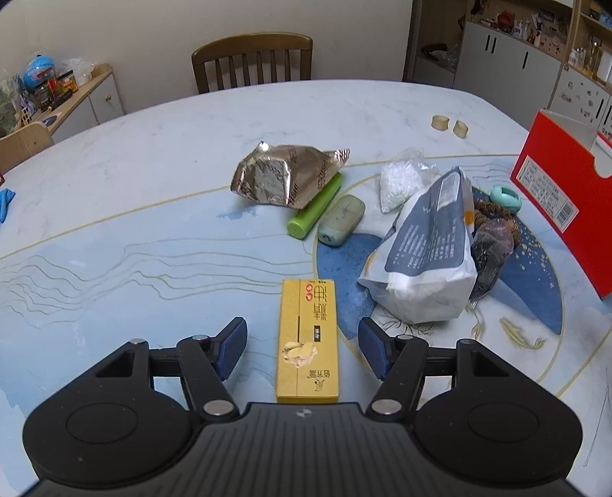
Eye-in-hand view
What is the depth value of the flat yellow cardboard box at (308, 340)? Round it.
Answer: 5 inches
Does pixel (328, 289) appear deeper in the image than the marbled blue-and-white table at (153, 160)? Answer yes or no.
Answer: no
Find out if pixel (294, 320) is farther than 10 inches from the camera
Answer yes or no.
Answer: no
